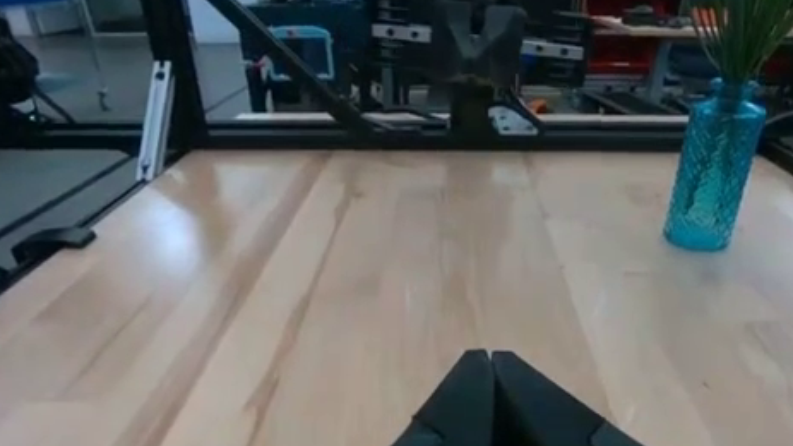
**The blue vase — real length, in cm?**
approximately 13.0 centimeters

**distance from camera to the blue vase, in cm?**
approximately 41.8 centimeters

